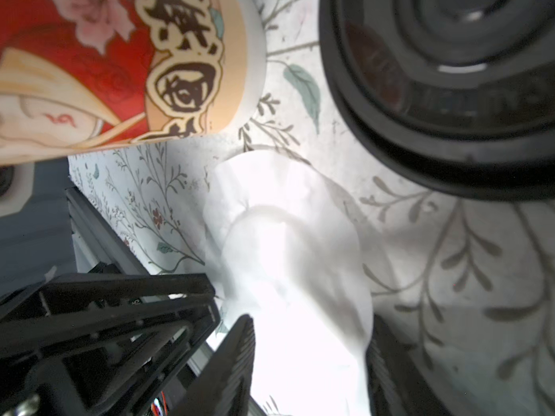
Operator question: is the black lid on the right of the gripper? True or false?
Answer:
true
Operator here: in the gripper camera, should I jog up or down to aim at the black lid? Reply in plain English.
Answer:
In my own camera frame, to point at the black lid I have to go up.
